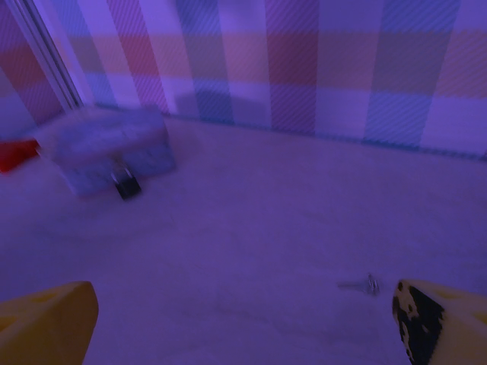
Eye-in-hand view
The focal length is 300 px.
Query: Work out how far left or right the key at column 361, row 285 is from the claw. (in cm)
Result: right 12.3 cm
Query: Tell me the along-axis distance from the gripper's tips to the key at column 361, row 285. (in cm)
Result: 16.1 cm
